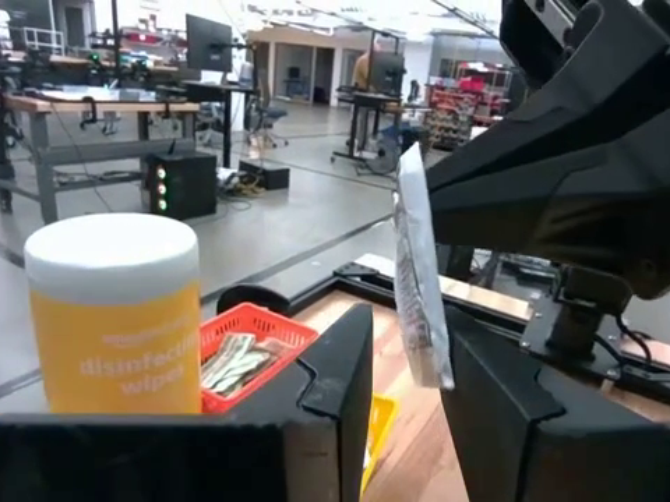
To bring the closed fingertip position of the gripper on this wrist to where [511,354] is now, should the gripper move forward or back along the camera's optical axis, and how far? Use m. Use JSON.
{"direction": "back", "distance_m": 0.032}

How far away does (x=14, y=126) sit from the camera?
3.731m

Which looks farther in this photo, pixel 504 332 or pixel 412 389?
pixel 504 332

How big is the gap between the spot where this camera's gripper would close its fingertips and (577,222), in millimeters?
54

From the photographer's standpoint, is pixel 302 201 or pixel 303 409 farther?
pixel 302 201

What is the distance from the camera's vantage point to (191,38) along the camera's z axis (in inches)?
160.03

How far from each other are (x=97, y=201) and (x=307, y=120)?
319.3 cm

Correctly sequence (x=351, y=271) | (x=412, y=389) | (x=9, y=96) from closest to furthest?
1. (x=412, y=389)
2. (x=351, y=271)
3. (x=9, y=96)

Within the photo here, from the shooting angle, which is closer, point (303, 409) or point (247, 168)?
point (303, 409)

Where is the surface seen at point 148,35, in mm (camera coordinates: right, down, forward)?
(-1887, -2195, 4728)

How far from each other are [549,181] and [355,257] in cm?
321.4

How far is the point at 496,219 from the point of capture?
112 mm

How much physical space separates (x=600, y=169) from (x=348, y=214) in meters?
4.260

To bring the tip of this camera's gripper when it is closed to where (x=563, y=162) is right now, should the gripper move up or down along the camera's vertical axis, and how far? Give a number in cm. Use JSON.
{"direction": "up", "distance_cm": 4.1}

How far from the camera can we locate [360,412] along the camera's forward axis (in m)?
0.078

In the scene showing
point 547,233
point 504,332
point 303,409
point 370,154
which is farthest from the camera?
point 370,154

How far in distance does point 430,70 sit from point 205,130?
2.657 m

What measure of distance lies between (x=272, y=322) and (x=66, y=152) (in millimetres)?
3327

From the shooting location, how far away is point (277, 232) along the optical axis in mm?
3687

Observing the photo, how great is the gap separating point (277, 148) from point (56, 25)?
258.0 centimetres

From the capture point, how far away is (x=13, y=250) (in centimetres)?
287.4

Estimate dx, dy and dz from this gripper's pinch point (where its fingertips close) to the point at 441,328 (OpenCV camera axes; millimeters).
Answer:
(5, -4, -15)

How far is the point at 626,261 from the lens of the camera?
126 mm

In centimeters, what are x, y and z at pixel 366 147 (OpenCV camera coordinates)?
(42.3, -136.6, 595.4)

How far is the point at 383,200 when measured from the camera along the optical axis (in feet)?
16.251

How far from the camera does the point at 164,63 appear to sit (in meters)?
4.170

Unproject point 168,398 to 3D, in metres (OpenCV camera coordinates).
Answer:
(-0.119, 0.105, 0.330)
